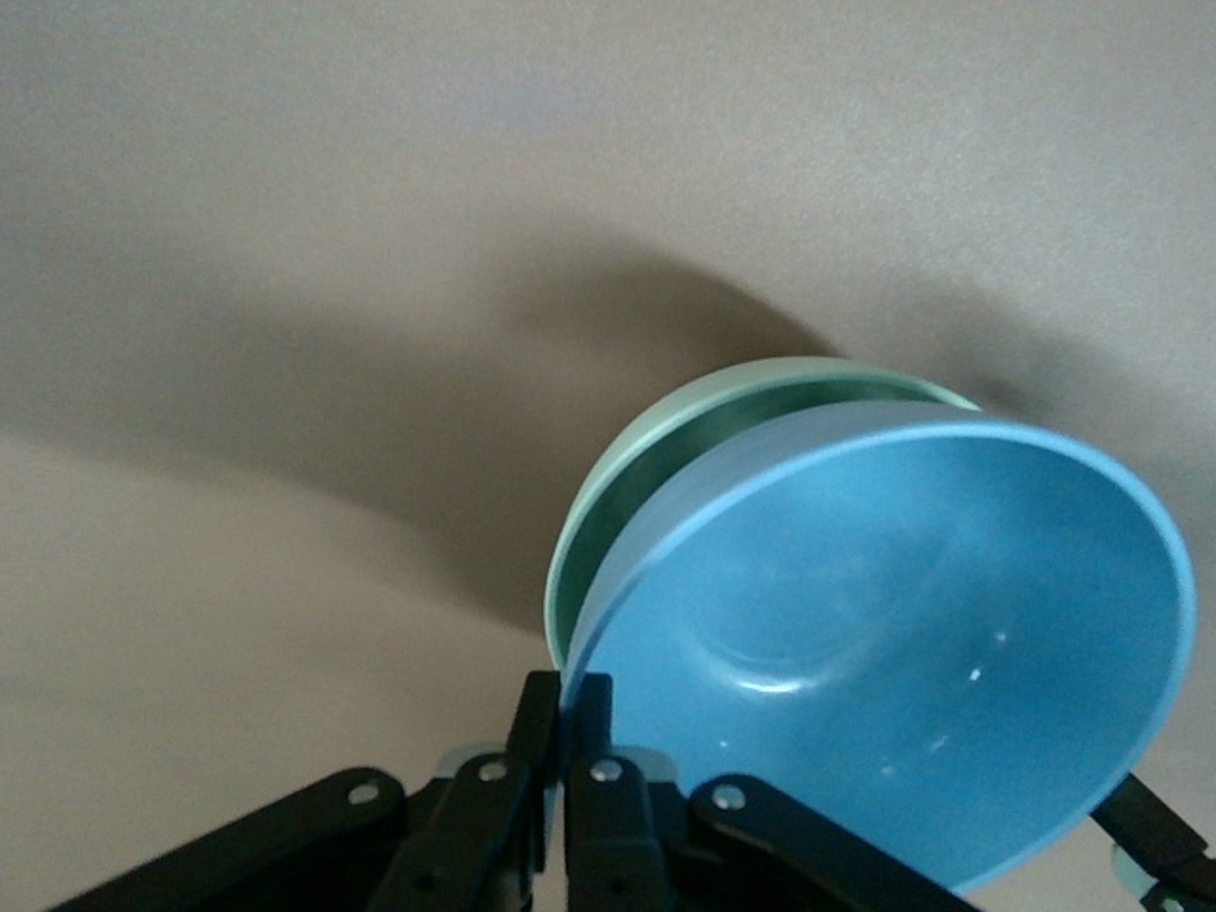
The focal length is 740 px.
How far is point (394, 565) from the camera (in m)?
0.240
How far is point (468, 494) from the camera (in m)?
0.231
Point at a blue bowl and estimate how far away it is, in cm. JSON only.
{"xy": [905, 612], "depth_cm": 19.6}
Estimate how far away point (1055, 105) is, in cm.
19.2
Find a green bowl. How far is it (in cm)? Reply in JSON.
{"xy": [728, 399], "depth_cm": 18.3}
